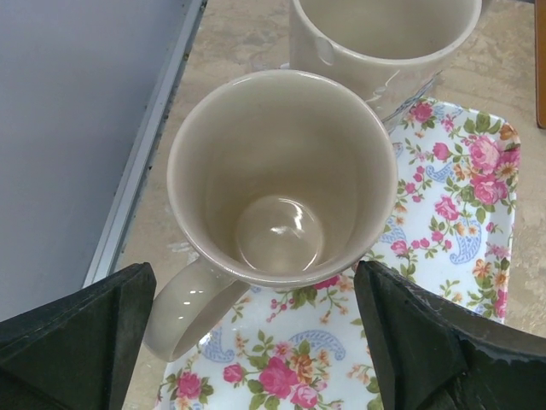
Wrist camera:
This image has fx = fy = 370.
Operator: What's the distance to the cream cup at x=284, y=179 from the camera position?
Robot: 24.2 cm
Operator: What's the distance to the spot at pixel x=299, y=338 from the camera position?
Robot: 25.6 cm
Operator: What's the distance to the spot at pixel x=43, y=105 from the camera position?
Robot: 22.3 cm
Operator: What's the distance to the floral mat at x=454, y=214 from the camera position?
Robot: 28.6 cm
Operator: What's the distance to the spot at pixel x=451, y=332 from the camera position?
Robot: 7.5 cm
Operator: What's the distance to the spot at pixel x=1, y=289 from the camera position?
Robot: 21.4 cm
